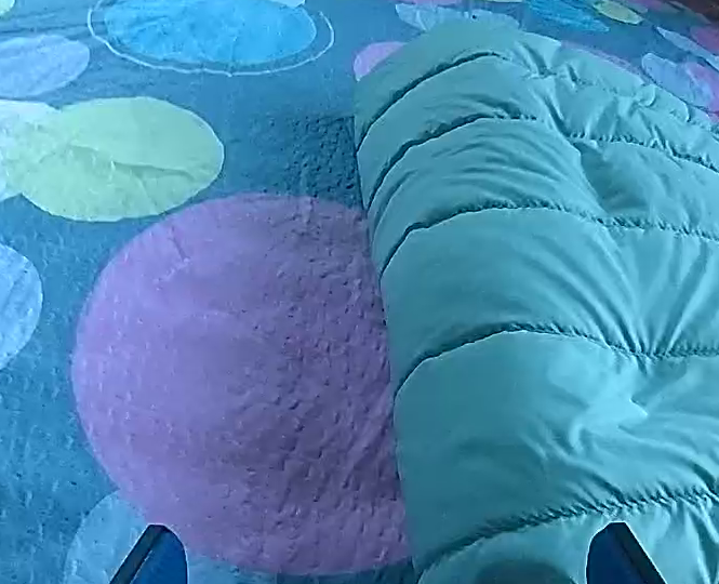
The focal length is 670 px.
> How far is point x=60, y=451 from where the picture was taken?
0.189 meters.
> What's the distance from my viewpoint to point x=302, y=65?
0.403 meters.
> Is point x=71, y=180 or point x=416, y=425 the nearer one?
Point x=416, y=425.
